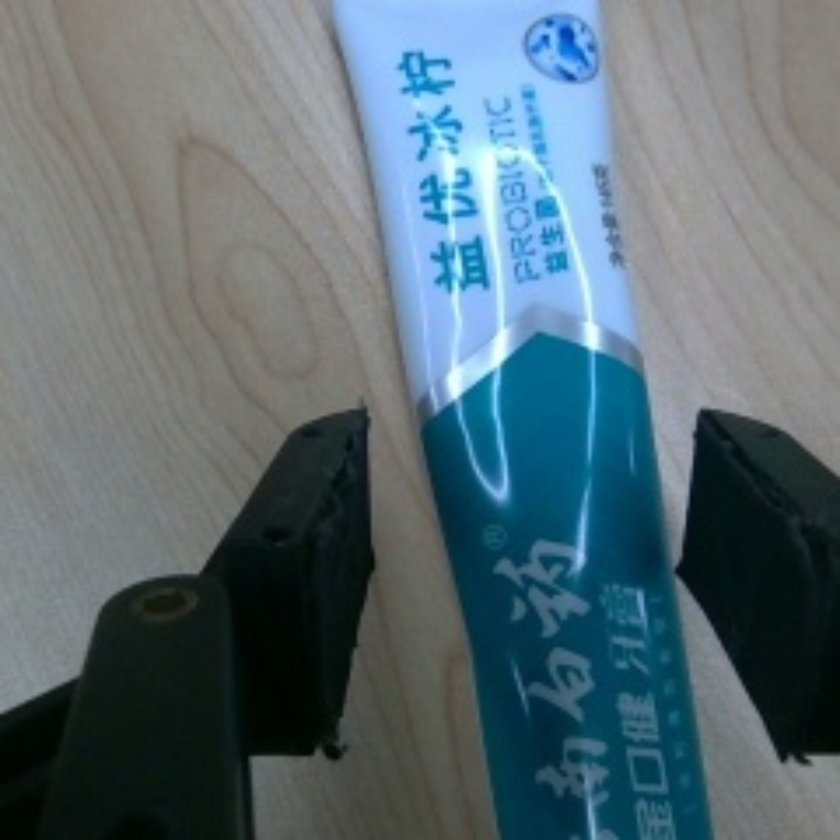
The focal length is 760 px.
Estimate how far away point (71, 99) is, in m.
0.128
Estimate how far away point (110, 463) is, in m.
0.127
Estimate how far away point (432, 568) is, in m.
0.129
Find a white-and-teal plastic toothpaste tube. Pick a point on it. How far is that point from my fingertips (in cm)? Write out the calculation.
Where the fingertips would meet: pixel (527, 463), depth ≈ 11.2 cm
White-and-teal plastic toothpaste tube: pixel (477, 71), depth ≈ 11.5 cm
Ahead = object depth − fingertip depth = 11.5 − 11.2 = 0.3 cm
Right of the fingertips ≈ -0.7 cm
Down from the fingertips ≈ -5.9 cm
Distance = √(ahead² + right² + down²) = √(0.3² + (-0.7)² + (-5.9)²) = 5.9 cm
